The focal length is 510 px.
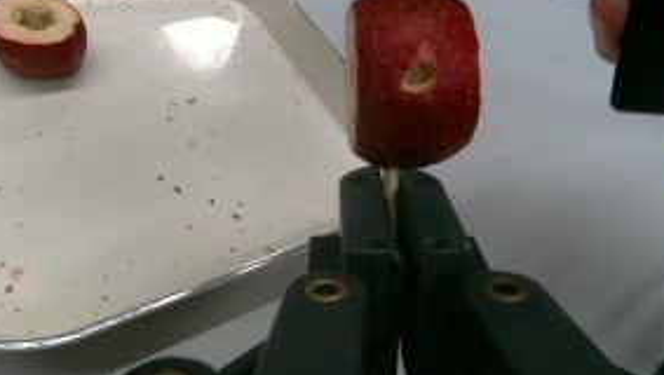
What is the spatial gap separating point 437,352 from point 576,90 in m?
0.272

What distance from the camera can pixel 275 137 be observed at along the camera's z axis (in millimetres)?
189

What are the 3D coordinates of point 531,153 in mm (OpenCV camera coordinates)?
(96, -16, 243)

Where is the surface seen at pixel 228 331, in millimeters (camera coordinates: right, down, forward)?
(-29, 40, 142)

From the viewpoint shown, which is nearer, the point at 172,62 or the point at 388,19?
the point at 388,19

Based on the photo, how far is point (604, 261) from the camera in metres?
0.212

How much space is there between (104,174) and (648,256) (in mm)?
223

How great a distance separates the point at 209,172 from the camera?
169mm

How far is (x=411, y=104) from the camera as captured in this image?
7.4cm

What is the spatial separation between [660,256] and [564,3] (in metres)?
0.230

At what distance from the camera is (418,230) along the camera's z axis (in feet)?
0.260

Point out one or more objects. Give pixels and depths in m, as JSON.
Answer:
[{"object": "thin wooden skewer", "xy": [390, 188], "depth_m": 0.093}]

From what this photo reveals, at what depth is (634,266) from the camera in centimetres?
21.6

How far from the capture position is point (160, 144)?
0.169 meters

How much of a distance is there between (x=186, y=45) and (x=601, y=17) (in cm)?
14.9

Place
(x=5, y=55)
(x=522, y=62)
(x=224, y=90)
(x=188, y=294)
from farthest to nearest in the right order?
(x=522, y=62) → (x=224, y=90) → (x=5, y=55) → (x=188, y=294)

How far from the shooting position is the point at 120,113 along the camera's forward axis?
0.563 feet

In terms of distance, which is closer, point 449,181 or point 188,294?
point 188,294
